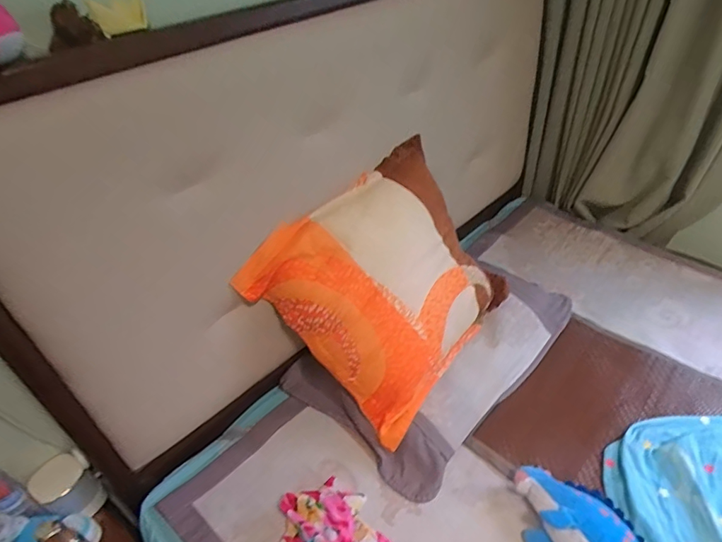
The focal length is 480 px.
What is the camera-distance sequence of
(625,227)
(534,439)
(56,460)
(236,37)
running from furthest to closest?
(625,227), (534,439), (56,460), (236,37)

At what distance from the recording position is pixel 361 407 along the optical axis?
1.001 meters

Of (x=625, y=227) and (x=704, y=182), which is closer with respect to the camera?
(x=704, y=182)

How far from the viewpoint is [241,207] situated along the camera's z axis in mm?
938

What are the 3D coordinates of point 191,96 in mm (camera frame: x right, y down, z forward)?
(-280, -289, 804)

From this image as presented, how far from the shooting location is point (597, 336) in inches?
46.91

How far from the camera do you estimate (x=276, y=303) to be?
3.114ft

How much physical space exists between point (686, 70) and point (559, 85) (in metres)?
0.350

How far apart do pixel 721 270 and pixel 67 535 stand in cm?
178.1

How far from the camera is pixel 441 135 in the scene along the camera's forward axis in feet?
4.051

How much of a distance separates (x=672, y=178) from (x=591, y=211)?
241 millimetres

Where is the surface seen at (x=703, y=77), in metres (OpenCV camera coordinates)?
(0.841, -0.474, 1.149)

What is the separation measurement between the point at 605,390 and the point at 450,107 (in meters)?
0.775

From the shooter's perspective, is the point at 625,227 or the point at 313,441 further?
the point at 625,227

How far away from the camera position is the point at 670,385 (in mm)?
1062

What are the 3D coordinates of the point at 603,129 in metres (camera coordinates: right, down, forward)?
(0.699, -0.407, 1.354)

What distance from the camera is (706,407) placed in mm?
1010

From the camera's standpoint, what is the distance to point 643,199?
140.9 centimetres

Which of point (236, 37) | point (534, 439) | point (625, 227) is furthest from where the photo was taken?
point (625, 227)

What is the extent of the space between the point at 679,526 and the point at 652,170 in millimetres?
951

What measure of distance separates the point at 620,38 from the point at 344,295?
39.55 inches

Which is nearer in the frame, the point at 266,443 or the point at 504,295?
the point at 266,443

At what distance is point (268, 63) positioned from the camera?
89.9 centimetres
